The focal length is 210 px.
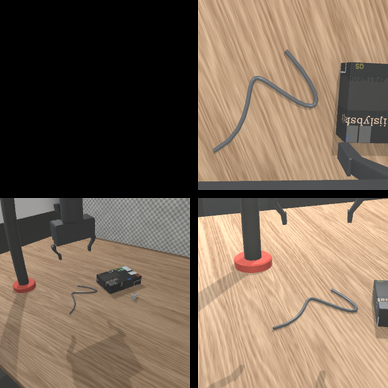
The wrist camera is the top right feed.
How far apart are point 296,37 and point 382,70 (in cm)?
12.1

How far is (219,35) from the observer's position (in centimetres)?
27.7

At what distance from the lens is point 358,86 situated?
27.2 cm

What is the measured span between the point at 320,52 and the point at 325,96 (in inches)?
2.57

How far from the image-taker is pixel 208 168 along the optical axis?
29.8cm

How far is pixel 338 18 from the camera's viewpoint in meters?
0.30

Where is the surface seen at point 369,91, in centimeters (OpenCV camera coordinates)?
(9.8, -0.5, 27.5)

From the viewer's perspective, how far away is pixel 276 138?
1.003ft

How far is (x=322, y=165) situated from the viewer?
320mm

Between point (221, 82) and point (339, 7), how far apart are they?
0.20 metres

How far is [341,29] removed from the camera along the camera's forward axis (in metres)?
0.30

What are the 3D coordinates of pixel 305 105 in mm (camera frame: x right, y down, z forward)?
(18, 15, 299)

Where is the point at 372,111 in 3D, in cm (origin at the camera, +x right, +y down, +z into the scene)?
(10.3, 2.2, 27.9)

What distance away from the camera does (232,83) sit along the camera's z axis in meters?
0.29

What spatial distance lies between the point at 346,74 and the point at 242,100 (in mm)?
148

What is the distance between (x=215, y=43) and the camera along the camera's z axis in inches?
10.94
